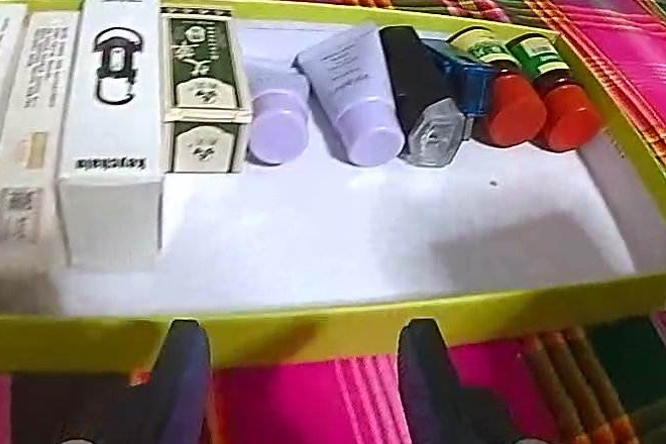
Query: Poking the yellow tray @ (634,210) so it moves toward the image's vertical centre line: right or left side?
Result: Right.
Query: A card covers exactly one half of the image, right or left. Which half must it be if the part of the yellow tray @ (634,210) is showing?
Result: Left.
